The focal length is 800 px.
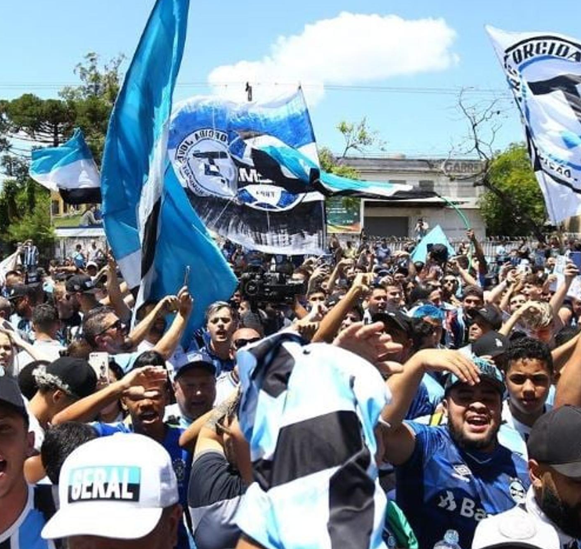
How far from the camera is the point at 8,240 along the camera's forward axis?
46966mm

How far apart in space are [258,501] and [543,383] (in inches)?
103

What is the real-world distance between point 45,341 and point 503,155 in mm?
50090

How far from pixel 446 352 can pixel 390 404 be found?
1.06 feet

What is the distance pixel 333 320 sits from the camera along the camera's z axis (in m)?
2.95

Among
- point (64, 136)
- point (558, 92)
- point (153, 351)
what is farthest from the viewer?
point (64, 136)

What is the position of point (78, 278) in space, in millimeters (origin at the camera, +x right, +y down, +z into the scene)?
(-2890, 54, 10965)

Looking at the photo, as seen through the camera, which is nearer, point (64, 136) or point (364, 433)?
point (364, 433)

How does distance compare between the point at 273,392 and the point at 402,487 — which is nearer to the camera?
the point at 273,392

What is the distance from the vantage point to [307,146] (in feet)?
35.5

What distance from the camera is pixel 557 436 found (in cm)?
269

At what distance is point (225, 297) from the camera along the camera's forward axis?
22.9 ft

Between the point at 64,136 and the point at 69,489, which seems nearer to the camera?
the point at 69,489

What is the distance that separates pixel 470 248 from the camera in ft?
60.1

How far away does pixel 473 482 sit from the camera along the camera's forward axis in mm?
3097

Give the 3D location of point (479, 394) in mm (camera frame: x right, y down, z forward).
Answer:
(756, 478, 3178)

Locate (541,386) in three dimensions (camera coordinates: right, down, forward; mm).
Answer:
(1191, 531, 3768)

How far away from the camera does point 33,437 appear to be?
2.98 m

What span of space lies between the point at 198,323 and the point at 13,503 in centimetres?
429

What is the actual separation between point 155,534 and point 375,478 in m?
0.62

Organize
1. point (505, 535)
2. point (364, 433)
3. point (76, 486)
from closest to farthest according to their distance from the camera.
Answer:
point (364, 433) < point (76, 486) < point (505, 535)

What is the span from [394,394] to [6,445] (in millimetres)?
1314

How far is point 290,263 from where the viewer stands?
1278 cm
